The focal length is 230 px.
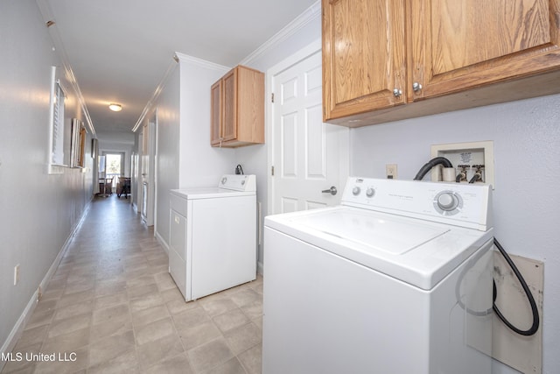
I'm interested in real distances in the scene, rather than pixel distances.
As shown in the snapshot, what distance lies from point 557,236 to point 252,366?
1566 mm

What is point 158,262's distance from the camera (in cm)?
282

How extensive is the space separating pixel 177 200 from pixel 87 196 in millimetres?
5982

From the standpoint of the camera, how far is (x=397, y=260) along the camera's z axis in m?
0.59

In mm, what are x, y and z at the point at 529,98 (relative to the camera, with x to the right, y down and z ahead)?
(1023, -362, 940)

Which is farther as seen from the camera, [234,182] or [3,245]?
[234,182]

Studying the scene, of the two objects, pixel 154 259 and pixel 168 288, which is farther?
pixel 154 259

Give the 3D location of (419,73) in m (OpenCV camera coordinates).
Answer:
(0.58, -0.47, 0.95)

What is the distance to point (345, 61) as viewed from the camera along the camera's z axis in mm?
1227

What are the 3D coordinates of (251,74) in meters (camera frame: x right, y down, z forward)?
(-0.29, -1.15, 2.34)

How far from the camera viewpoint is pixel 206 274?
2051mm

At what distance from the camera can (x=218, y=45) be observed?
7.99 feet

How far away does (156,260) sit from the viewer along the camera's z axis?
2.87 m

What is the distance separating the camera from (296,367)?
0.87 metres

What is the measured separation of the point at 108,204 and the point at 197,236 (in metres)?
7.34

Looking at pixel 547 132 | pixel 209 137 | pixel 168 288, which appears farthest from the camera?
pixel 209 137

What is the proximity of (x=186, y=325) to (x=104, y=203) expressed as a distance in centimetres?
798

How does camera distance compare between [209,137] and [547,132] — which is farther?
[209,137]

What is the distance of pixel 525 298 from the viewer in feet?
3.17

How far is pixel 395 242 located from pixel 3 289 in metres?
2.07

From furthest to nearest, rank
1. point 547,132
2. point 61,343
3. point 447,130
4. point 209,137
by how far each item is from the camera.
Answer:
point 209,137 > point 61,343 > point 447,130 > point 547,132

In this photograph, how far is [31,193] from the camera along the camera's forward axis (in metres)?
1.76

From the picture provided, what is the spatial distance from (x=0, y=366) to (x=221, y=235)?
4.62 ft
